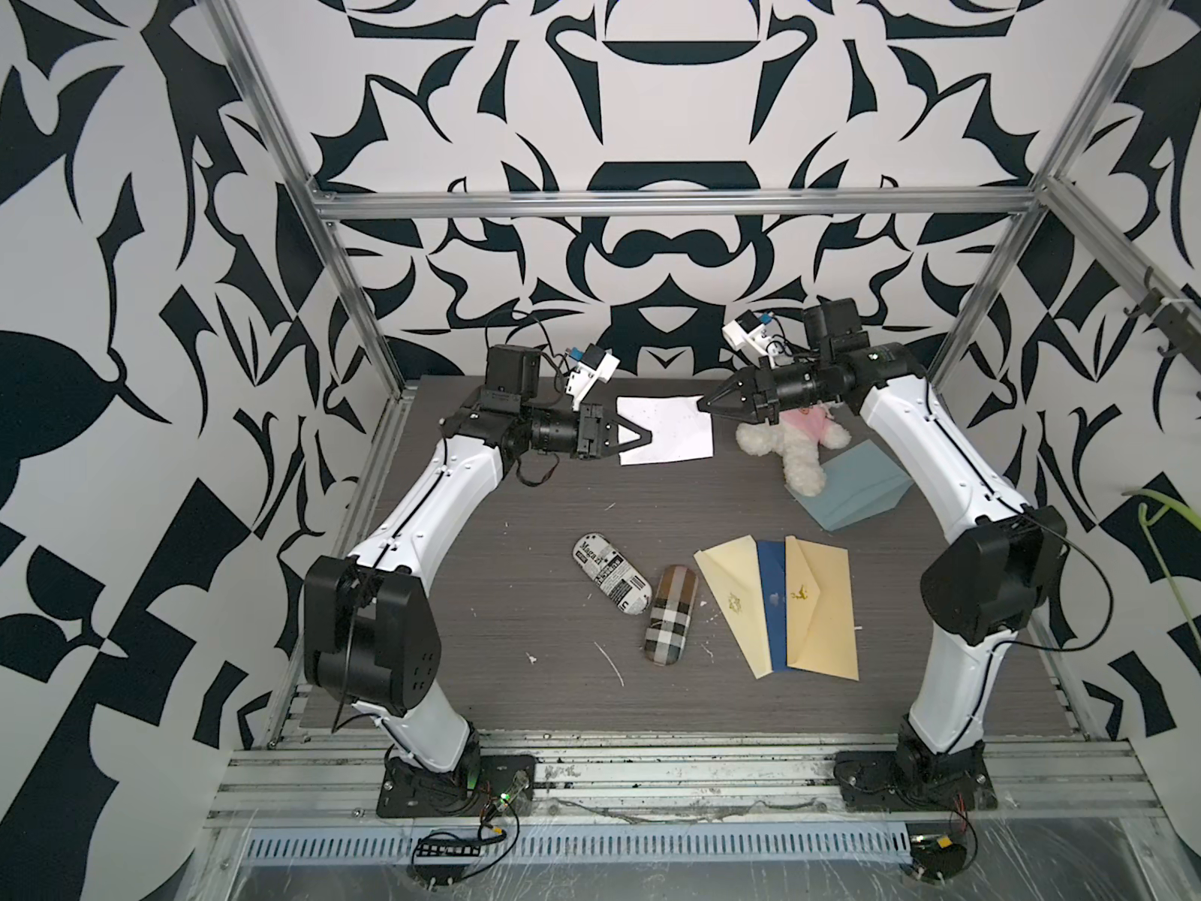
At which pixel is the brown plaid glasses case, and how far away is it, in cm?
(668, 623), 85.9 cm
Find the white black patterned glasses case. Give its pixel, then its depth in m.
(603, 563), 0.922 m
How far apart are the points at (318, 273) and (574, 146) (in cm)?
50.3
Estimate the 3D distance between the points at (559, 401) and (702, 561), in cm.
40.6
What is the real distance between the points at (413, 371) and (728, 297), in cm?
68.6
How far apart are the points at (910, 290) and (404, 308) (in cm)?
98.6
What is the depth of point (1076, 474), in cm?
87.6
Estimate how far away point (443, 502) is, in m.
0.528
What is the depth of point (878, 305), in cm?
112.7
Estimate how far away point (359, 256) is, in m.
1.018
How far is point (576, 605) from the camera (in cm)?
92.3
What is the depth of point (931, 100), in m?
0.839
